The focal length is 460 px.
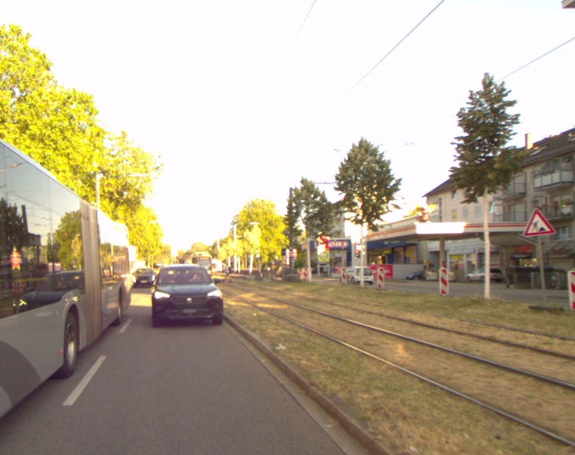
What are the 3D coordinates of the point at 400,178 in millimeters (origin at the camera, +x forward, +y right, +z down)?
(26894, 5400, -2474)

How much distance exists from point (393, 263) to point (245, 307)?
56.6 meters

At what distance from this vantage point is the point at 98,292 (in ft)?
27.7

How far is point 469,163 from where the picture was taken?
17.8 metres

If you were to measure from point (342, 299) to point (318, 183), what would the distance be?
18.3 m

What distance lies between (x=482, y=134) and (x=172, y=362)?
44.5ft

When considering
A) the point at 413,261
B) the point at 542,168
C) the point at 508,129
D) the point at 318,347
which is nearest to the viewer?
the point at 318,347

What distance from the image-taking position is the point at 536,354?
932 centimetres

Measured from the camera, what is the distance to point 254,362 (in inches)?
302

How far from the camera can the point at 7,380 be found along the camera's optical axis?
11.8 feet

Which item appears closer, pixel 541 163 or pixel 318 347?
pixel 318 347

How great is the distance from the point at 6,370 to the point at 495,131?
54.5ft

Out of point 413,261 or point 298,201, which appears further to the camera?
point 413,261

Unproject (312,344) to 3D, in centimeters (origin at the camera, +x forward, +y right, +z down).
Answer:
(956, 38, 237)

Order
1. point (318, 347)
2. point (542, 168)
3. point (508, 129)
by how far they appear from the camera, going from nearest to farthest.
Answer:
point (318, 347)
point (508, 129)
point (542, 168)

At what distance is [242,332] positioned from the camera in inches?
409

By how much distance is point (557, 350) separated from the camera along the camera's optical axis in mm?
9813

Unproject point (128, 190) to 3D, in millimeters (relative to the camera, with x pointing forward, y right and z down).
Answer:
(45938, -16801, -3903)

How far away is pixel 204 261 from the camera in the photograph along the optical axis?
57.8 meters

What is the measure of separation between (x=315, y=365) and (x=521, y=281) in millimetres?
28719

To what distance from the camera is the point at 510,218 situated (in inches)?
2246

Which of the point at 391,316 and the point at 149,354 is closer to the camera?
the point at 149,354

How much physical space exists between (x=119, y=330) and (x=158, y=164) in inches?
1436
